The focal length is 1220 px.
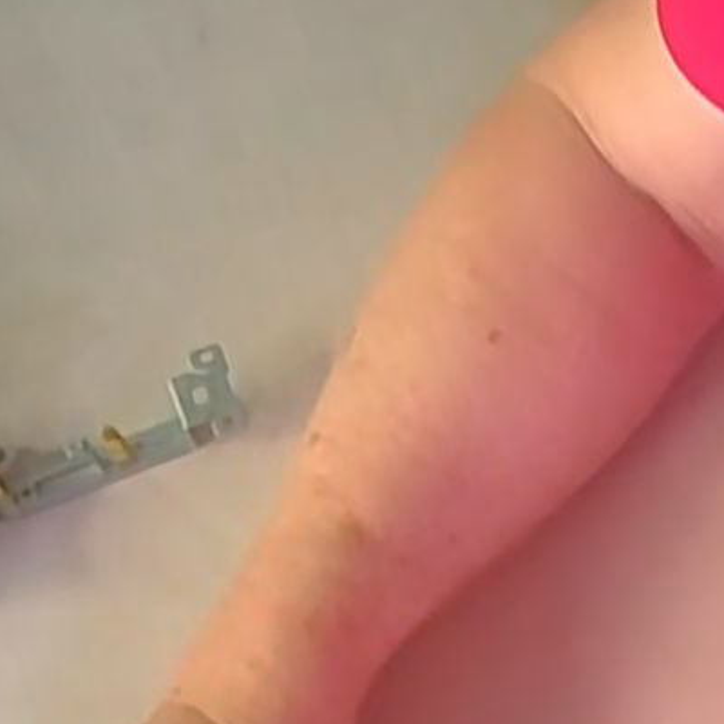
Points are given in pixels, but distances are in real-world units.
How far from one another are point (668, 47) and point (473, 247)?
0.08 meters

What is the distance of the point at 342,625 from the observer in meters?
0.33

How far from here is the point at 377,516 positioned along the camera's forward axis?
0.34 meters

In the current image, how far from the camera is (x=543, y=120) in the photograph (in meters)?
0.37

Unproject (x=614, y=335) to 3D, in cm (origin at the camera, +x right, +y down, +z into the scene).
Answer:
(7.8, -0.8, 37.0)

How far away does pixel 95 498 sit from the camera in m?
0.42

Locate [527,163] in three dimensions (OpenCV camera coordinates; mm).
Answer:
(50, -60, 365)

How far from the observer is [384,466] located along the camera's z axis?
0.34m

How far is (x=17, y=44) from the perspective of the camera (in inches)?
20.37

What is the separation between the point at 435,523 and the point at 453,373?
43mm

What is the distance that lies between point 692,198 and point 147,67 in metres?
0.25

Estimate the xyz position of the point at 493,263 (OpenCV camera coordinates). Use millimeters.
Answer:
(39, -29, 354)

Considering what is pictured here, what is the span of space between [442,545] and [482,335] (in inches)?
2.41

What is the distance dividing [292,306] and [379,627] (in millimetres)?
150

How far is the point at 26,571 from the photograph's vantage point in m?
0.41

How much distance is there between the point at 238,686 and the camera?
12.50 inches

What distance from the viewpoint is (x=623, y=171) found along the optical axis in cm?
36.8
